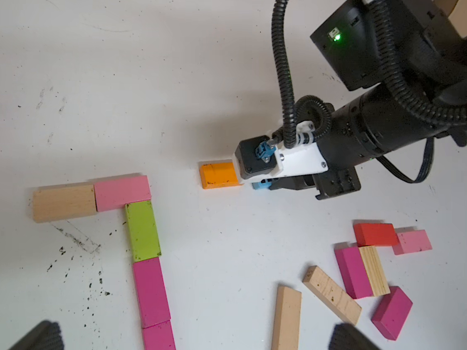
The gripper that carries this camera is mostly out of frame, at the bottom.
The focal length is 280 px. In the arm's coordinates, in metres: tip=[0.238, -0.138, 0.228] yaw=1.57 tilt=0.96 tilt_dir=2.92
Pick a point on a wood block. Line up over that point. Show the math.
Wood block: at (63, 202)
Going straight down, the gripper lands at: (132, 327)
Gap right in the image ≈ -0.083 m
Gap up in the image ≈ 0.110 m
Image right, in the arm's axes = (cos(yaw), sin(yaw)) = (cos(1.57), sin(1.57)) = (0.001, 1.000)
Image up, in the arm's axes = (-sin(yaw), cos(yaw)) = (-1.000, 0.001)
Move = gap right × image right + gap up × image up = -0.083 × (0.001, 1.000) + 0.110 × (-1.000, 0.001) = (-0.110, -0.083) m
Target = tip + move = (0.238, -0.138) + (-0.110, -0.083) = (0.128, -0.221) m
Length of the move = √((-0.110)² + (-0.083)²) = 0.138 m
Lined up before moving (within 0.02 m)? 0.138 ≥ 0.02, so no
